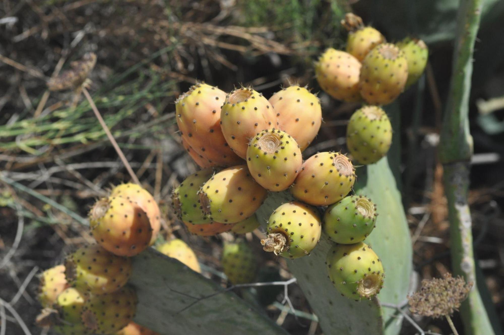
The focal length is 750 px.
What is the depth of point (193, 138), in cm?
60.1
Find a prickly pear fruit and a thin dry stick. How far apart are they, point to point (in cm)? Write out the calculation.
Prickly pear fruit: pixel (204, 124), depth: about 59.4 cm
Thin dry stick: pixel (110, 136), depth: about 76.1 cm
Offset in the image plane: about 10.6 cm
Depth offset = 76.1 - 59.4 = 16.7 cm
Straight-line distance = sqrt(offset in the image plane^2 + depth offset^2) = sqrt(10.6^2 + 16.7^2) = 19.8 cm
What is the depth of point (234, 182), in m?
0.58
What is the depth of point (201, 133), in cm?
59.7
